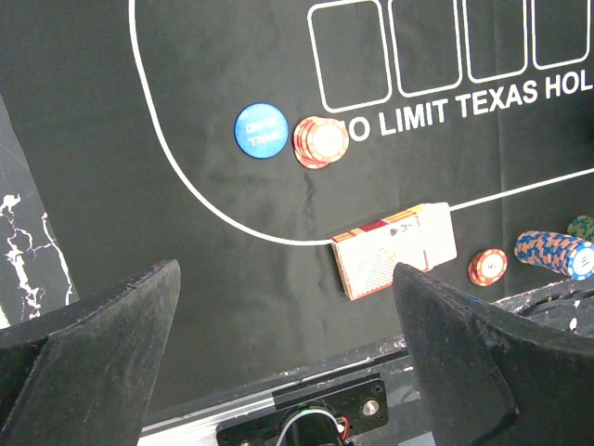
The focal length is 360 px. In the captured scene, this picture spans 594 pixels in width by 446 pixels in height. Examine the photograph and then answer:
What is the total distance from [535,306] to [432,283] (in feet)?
1.47

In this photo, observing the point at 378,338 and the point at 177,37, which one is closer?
the point at 177,37

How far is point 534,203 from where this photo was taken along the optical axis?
1.376ft

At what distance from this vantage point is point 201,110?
12.60 inches

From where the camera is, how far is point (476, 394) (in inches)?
3.29

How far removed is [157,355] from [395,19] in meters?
0.35

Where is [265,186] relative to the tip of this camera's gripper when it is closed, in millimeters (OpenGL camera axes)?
(-21, 56, -198)

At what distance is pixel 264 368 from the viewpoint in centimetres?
39.1

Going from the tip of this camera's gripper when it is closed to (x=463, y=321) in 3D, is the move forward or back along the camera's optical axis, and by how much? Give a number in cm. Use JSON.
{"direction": "back", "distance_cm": 6.0}

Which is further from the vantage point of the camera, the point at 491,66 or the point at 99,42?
the point at 491,66

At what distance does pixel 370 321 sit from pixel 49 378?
0.37m

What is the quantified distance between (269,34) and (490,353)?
1.039 ft

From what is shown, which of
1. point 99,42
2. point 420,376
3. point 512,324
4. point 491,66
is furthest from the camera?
point 491,66

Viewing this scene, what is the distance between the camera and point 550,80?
0.39 m

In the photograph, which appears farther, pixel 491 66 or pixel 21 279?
pixel 491 66

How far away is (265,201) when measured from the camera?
1.150 ft

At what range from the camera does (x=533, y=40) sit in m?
0.37

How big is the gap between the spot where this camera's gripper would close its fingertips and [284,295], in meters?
0.23

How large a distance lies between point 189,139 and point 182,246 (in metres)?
0.10

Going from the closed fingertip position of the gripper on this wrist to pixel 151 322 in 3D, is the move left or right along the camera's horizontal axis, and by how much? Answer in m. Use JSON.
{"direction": "left", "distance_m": 0.044}

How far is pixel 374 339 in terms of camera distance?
1.358 feet

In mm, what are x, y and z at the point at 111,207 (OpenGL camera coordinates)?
(-159, 16, -322)

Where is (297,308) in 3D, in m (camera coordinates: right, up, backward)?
(0.008, -0.087, -0.384)

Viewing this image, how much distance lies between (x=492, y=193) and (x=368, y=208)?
0.15 metres

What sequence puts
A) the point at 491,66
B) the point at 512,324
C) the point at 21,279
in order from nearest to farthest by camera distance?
the point at 512,324 < the point at 21,279 < the point at 491,66

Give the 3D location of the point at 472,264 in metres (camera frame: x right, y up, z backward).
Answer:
(0.209, -0.044, -0.414)

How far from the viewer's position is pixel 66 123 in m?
0.30
